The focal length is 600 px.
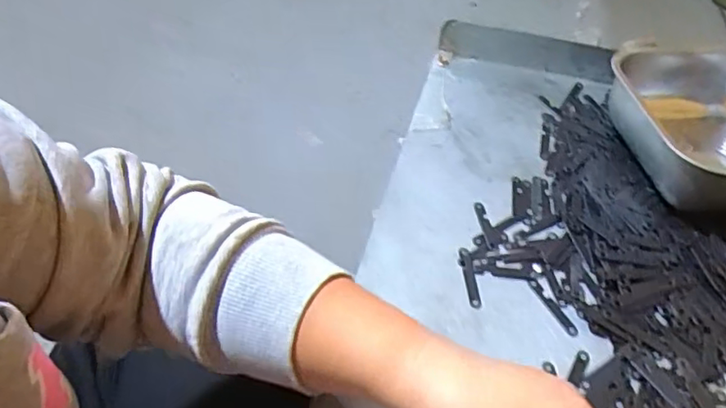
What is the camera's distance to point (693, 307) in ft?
1.44

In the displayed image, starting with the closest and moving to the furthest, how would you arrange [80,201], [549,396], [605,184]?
[549,396], [80,201], [605,184]

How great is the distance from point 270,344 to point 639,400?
0.808ft

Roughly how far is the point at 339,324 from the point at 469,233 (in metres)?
0.20

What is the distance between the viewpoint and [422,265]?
0.46 m

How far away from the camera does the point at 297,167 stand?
179.4 cm

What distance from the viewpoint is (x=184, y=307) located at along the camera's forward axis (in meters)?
0.34

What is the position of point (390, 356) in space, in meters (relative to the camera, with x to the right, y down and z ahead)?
(0.014, 0.077, 0.301)

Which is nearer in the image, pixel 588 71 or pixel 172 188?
pixel 172 188

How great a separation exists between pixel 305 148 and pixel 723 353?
1.48m

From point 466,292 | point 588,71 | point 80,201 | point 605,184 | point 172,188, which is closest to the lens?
point 80,201

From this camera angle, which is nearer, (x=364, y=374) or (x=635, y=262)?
(x=364, y=374)

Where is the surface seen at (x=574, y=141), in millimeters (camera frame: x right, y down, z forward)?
(202, -60, 572)

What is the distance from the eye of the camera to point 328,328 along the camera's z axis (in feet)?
1.02

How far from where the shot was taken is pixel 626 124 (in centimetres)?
53.0

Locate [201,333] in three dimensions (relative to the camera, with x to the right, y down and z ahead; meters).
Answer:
(-0.092, 0.074, 0.340)

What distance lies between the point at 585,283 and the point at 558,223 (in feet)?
0.20

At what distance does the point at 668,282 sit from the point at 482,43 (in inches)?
12.56

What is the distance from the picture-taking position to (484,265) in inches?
18.37

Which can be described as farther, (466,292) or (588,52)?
(588,52)

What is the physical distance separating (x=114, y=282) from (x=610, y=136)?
0.45 meters

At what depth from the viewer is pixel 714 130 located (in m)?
0.59

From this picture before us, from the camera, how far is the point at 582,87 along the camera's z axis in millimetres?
619
